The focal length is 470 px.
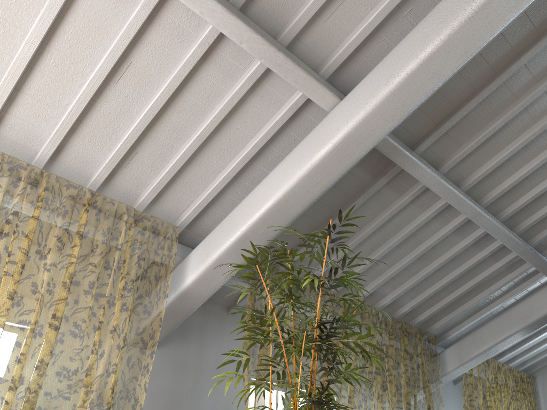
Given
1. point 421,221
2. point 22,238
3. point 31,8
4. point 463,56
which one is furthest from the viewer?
point 22,238

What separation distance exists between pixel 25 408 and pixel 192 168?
521 inches

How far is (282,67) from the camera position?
3190 millimetres

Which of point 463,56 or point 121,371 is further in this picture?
point 121,371

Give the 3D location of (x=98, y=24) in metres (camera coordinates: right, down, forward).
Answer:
(-1.11, -1.15, 3.00)

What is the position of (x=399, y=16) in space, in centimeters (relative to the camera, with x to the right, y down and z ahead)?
(91, -136, 340)

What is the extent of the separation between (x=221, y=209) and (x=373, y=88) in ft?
5.91

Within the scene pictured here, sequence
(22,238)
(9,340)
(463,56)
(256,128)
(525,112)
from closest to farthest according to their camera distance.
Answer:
1. (463,56)
2. (256,128)
3. (525,112)
4. (9,340)
5. (22,238)

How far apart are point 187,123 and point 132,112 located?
16.1 inches

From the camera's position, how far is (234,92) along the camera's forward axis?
347 centimetres

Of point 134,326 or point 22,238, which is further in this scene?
point 22,238

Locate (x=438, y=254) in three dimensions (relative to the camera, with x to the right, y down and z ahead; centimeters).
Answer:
(194, 59, 557)

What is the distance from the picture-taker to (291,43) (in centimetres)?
337

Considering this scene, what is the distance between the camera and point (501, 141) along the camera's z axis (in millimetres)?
4495

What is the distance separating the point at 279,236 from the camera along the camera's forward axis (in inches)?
187

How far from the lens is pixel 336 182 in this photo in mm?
4313

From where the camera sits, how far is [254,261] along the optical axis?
3399mm

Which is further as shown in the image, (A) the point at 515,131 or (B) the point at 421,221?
(B) the point at 421,221

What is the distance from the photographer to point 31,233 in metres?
16.3

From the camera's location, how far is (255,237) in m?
3.81

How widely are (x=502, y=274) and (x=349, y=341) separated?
4.36 m

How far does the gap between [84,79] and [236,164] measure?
4.30 feet

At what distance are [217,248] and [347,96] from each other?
5.23ft
